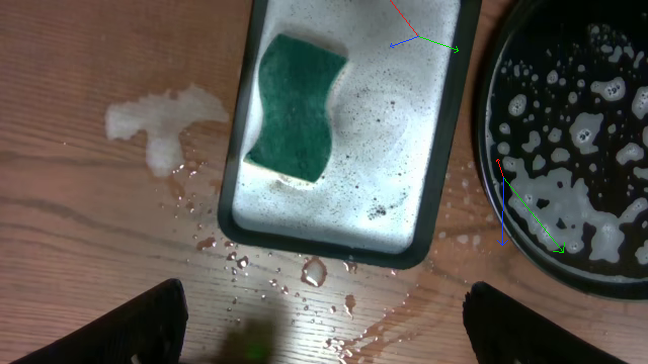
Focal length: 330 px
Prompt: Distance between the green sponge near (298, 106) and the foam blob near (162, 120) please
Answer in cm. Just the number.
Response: 13.1

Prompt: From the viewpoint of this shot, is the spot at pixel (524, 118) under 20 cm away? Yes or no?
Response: No.

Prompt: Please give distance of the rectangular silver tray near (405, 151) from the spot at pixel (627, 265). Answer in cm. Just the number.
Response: 27.1

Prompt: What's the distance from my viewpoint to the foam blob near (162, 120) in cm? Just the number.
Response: 30.3

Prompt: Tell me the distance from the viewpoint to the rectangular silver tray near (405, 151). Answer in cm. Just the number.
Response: 31.1

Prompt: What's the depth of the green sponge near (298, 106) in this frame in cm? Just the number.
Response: 28.0

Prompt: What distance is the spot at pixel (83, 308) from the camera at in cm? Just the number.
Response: 31.5

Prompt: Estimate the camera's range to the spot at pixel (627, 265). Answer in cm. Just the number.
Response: 34.3

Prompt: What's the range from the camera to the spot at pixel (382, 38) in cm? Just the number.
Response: 30.2

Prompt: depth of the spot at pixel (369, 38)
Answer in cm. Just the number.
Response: 30.1

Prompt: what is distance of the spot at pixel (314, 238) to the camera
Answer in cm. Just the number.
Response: 30.9

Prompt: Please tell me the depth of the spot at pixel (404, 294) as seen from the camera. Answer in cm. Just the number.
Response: 33.5

